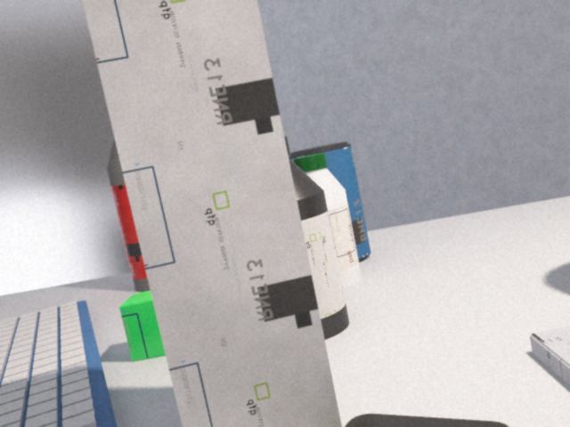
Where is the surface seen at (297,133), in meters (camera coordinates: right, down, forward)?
(0.102, -0.632, 4.798)

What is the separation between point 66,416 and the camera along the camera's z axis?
322 mm

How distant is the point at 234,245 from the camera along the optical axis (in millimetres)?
256

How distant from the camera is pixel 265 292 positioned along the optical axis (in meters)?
0.260

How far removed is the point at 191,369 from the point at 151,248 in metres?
0.055

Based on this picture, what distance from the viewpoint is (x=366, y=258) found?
0.622 m

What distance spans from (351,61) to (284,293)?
13.791ft

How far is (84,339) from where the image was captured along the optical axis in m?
0.480

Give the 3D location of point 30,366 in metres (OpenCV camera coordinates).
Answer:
(-0.183, 0.110, 0.435)

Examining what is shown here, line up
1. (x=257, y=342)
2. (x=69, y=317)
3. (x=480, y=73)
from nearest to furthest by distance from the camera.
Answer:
(x=257, y=342)
(x=69, y=317)
(x=480, y=73)

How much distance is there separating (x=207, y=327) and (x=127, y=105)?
9.8 centimetres

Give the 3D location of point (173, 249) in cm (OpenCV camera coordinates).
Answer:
(-4.7, 1.5, 25.3)

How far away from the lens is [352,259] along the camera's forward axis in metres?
0.536

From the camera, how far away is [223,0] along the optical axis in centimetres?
24.6

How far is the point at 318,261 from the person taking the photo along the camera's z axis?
0.406 m

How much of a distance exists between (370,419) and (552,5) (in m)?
3.554

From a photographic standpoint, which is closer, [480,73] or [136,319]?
[136,319]

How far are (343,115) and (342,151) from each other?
392.1 cm

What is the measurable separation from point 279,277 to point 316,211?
15.1cm

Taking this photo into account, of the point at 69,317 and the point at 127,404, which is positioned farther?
the point at 69,317

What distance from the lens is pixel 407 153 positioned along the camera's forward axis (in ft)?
13.584

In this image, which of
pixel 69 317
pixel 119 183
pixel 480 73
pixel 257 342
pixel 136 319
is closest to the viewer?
pixel 257 342
